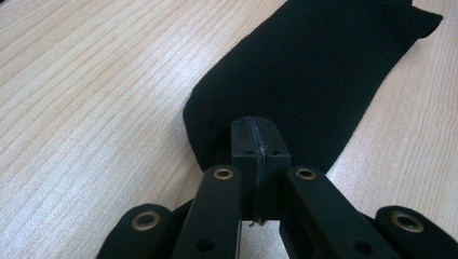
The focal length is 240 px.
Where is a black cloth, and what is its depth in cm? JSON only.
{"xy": [300, 73], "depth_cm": 13.1}
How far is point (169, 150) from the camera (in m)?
0.109
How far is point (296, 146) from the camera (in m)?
0.101
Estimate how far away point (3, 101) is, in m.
0.107
